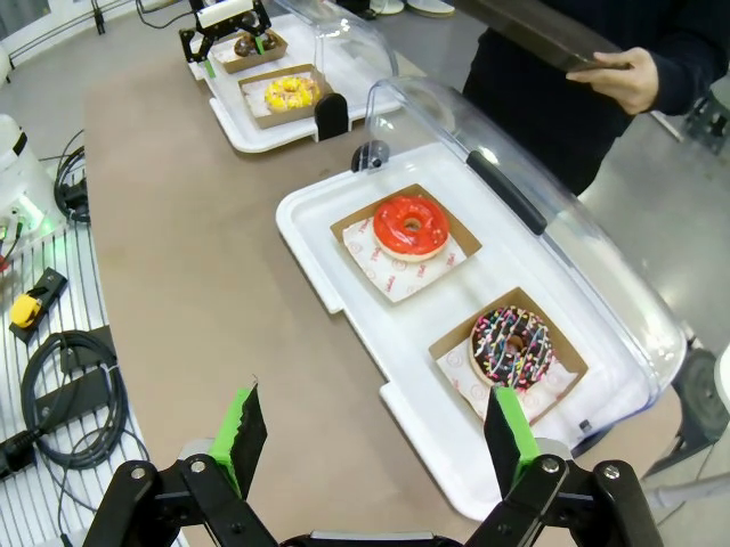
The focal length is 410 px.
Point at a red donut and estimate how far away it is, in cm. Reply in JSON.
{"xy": [408, 225], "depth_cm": 50.0}
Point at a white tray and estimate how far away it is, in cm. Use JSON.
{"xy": [439, 422], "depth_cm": 40.6}
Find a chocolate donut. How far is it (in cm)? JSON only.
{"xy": [510, 348], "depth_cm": 41.7}
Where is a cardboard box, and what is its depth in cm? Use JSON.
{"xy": [275, 119], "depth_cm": 62.0}
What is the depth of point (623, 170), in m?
2.00
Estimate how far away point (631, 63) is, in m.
0.34
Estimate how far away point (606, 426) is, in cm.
36.9
